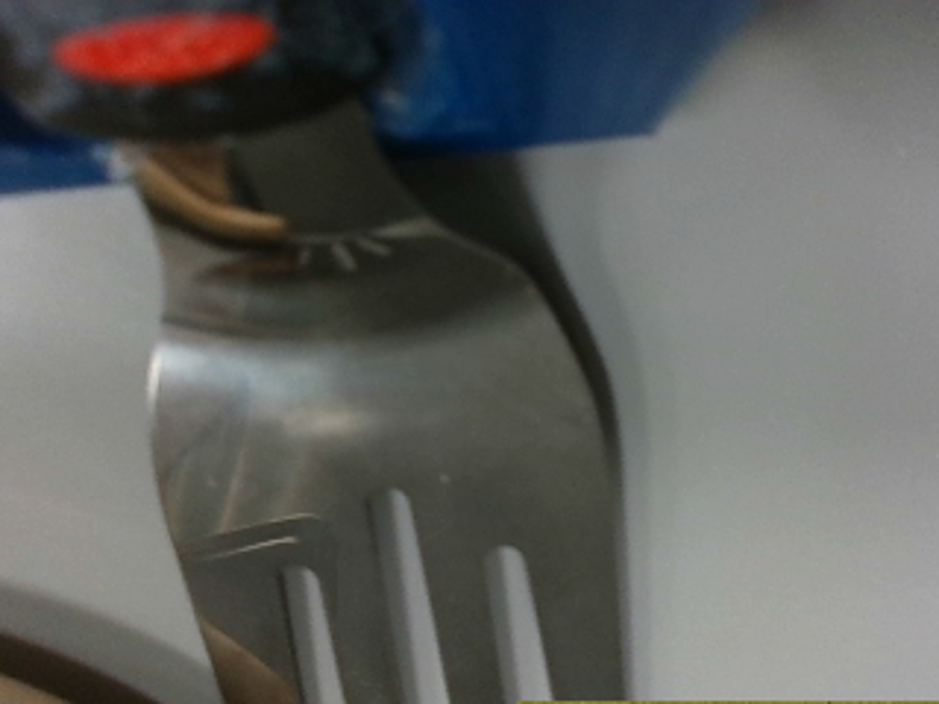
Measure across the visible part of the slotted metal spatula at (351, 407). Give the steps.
True size ≈ 4.0 cm
Opposite edges: (156, 415), (590, 399)
Apparent size = √((590 - 156)² + (415 - 399)²) = 434 px
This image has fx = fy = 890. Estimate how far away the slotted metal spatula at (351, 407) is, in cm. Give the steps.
Distance = focal length × true size / apparent size = 890 × 4.0 / 434 = 8.2 cm
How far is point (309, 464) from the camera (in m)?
0.083
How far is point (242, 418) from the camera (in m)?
0.080
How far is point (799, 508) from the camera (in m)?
0.090
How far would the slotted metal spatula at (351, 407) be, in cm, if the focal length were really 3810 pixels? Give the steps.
Distance = focal length × true size / apparent size = 3810 × 4.0 / 434 = 35.1 cm
